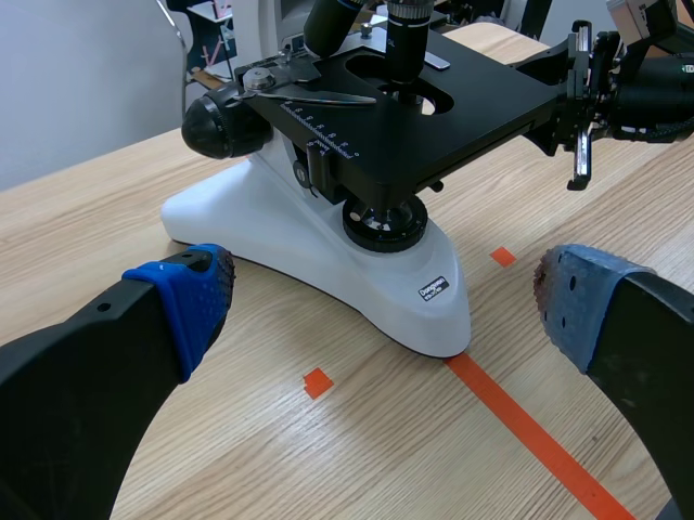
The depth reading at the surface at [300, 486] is 27.6 cm.
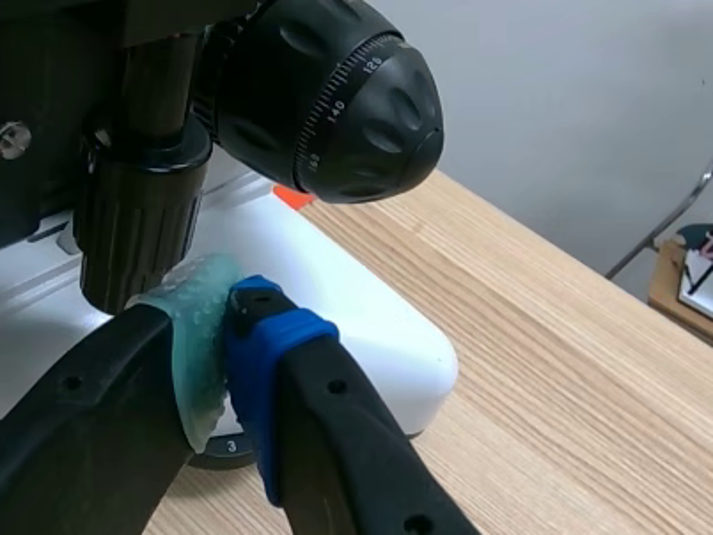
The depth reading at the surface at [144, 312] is 10.4 cm.
